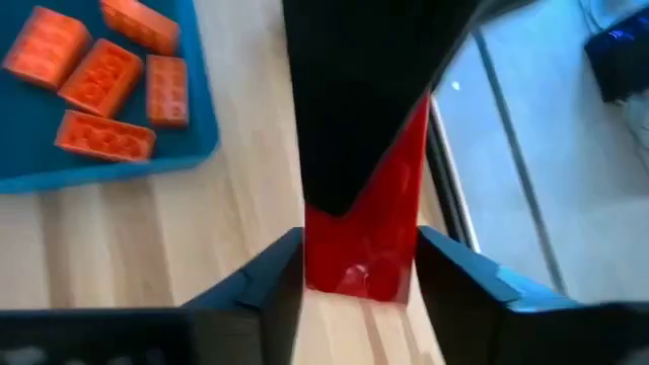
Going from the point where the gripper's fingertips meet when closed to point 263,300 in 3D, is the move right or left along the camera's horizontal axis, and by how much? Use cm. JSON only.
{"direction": "left", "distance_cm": 2.3}

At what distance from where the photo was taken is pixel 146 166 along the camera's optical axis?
27.3cm

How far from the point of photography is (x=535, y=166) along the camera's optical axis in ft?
6.07

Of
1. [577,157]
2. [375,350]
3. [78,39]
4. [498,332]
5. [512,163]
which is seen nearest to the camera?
[498,332]

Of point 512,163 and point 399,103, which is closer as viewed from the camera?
point 399,103

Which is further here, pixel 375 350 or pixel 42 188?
pixel 375 350

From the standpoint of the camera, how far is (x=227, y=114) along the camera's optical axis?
0.35 metres

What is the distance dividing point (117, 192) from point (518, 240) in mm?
1824

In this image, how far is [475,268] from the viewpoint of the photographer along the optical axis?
0.07 metres

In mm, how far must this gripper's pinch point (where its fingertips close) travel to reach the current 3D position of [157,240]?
260

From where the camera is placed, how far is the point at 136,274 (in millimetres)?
290

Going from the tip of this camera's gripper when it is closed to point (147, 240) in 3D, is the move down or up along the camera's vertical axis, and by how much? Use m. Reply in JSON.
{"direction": "down", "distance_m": 0.034}

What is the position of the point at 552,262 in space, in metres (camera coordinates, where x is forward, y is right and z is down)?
(1.743, 1.185, 0.424)

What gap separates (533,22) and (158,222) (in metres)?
2.62

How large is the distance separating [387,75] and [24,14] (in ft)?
1.30

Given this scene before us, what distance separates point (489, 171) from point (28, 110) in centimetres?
178.4

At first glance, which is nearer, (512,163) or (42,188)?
(42,188)

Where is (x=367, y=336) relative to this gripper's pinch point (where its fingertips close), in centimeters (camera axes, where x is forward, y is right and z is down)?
(25.2, 3.0, 15.0)

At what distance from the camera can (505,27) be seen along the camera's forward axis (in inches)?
79.55

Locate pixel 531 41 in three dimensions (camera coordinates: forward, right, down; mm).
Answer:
(2097, 1295, -914)

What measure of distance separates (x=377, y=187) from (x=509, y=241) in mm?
1820

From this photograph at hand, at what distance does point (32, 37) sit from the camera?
0.28m

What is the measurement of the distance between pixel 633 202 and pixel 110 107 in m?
2.88

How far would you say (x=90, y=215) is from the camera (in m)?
0.29

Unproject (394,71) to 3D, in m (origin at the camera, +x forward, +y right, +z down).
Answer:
(0.066, 0.013, -0.022)

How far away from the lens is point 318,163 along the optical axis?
8.1cm

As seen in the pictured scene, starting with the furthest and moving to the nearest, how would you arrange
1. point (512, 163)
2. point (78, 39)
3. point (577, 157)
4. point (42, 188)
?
point (577, 157) → point (512, 163) → point (78, 39) → point (42, 188)
